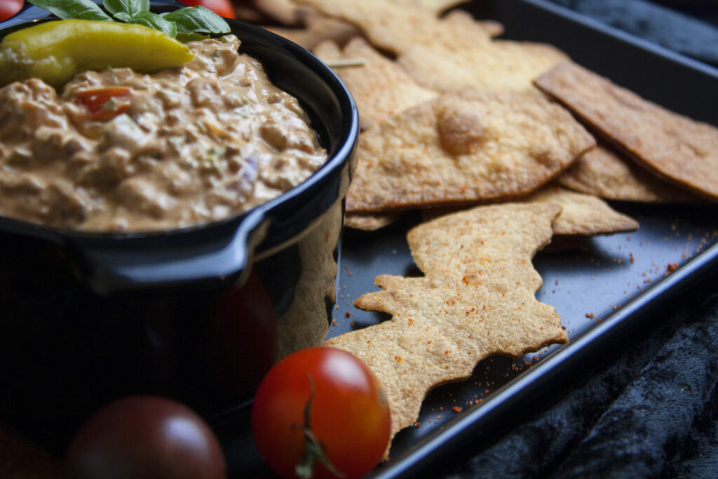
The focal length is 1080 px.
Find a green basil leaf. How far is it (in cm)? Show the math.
Position in the image: (197, 20)
Edge pixels: (162, 15), (228, 25)
Apparent span = √((228 - 162)² + (25 - 15)²) = 67 px
Physical span ≈ 1.9 cm
Depth = focal length × physical span / apparent span = 1080 × 1.9 / 67 = 30.6 cm
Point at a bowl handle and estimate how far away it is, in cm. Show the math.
Position in the image: (170, 257)
Edge pixels: (80, 270), (261, 240)
Apparent span = √((261 - 80)² + (270 - 240)²) = 183 px
Physical span ≈ 4.1 cm
Depth = focal length × physical span / apparent span = 1080 × 4.1 / 183 = 24.2 cm
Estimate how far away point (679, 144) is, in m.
0.404
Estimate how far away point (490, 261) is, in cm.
33.9
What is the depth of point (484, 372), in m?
0.314
